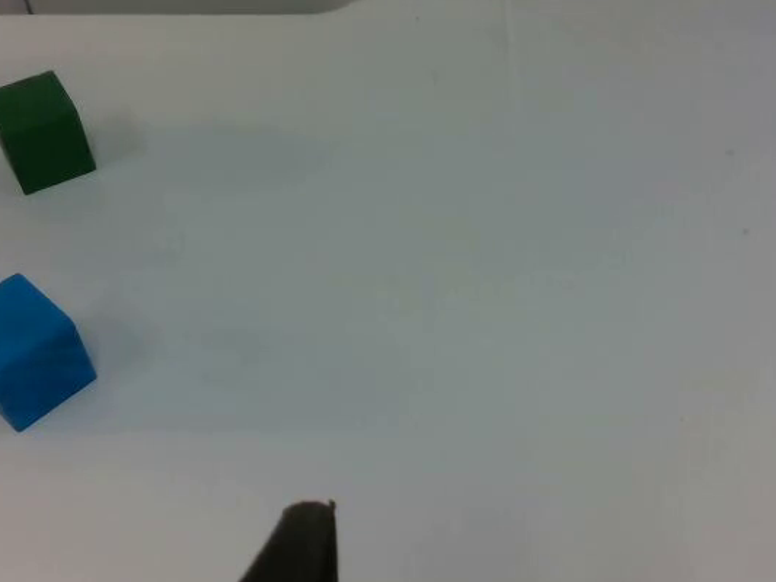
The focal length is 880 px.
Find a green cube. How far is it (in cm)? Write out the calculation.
Location: (31, 112)
Edge pixels: (20, 81), (57, 182)
Size in pixels = sqrt((57 - 20)**2 + (182 - 81)**2) = 108 px
Real size ~ 6.6 cm
Distance from the camera = focal length * real size / size in pixels = 880 * 6.6 / 108 = 53.8 cm
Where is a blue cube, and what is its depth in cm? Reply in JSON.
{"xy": [18, 348], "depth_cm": 43.6}
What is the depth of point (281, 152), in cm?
60.2
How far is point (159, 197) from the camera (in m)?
0.57
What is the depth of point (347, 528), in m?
0.42
